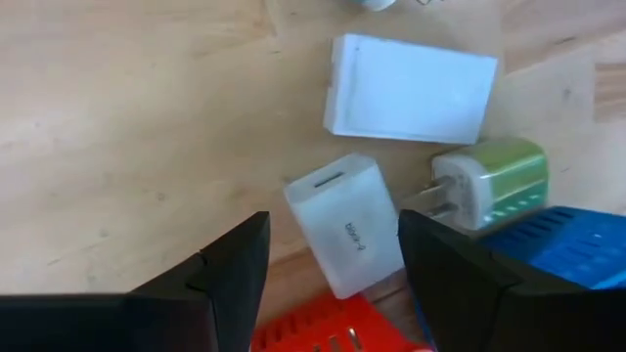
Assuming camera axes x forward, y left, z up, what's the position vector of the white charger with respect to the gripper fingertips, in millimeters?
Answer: (14, -4, -5)
